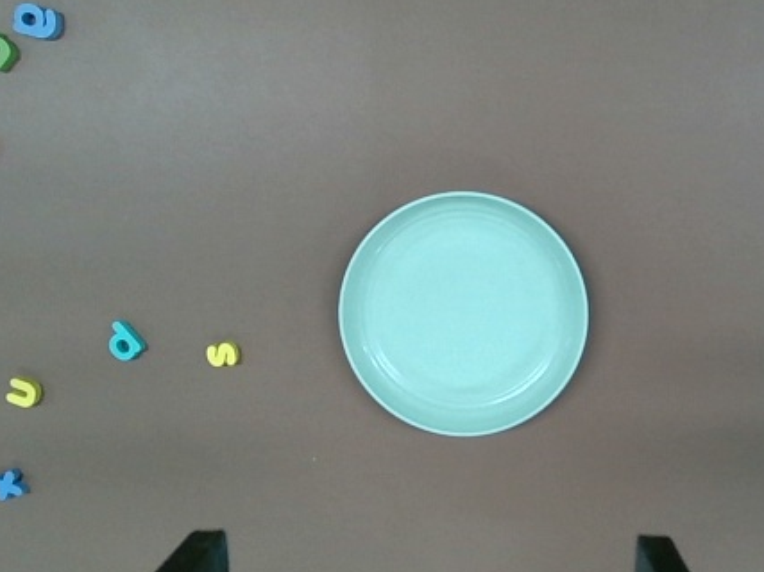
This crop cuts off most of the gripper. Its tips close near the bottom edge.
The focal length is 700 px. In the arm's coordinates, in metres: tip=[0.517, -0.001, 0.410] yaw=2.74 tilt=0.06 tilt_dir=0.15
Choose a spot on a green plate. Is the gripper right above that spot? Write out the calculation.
Green plate: pixel (464, 313)
Going straight down, the gripper lands at: (490, 299)
Offset right in the image ≈ -0.021 m
Offset up in the image ≈ -0.011 m
Image right, in the arm's axes = (cos(yaw), sin(yaw)) = (cos(2.74), sin(2.74)) = (-0.920, 0.391)
Image up, in the arm's axes = (-sin(yaw), cos(yaw)) = (-0.391, -0.920)
Move = offset right · image right + offset up · image up = -0.021 · (-0.920, 0.391) + (-0.011) · (-0.391, -0.920) = (0.024, 0.002) m
New position = tip + move = (0.517, -0.001) + (0.024, 0.002) = (0.541, 0.001) m
Distance to move = √(0.024² + 0.002²) = 0.024 m
Lined up (within 0.02 m)? 0.024 ≥ 0.02, so no
